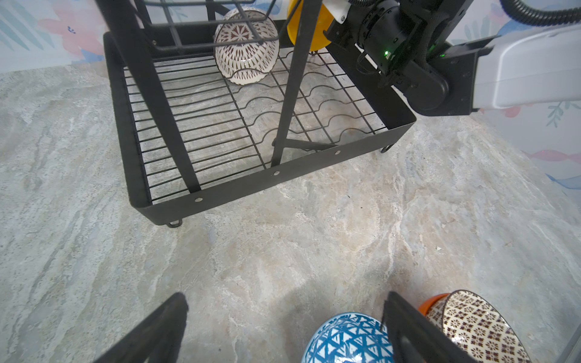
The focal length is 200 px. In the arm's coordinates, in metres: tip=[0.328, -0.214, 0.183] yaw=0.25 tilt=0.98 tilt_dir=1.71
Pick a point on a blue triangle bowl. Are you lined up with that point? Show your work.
Blue triangle bowl: at (349, 339)
Going straight down, the gripper lands at: (261, 306)
Gap right in the image ≈ 0.098 m
Gap up in the image ≈ -0.031 m
Image right, in the arm's axes = (cos(yaw), sin(yaw)) = (cos(0.25), sin(0.25)) = (0.969, 0.247)
Image up, in the arm's axes = (-sin(yaw), cos(yaw)) = (-0.247, 0.969)
Move = gap right × image right + gap up × image up = 0.098 × (0.969, 0.247) + (-0.031) × (-0.247, 0.969) = (0.103, -0.006) m
New position = tip + move = (0.328, -0.214) + (0.103, -0.006) = (0.431, -0.220) m
Length of the move = √(0.103² + (-0.006)²) = 0.103 m
Lined up (within 0.02 m)? 0.103 ≥ 0.02, so no
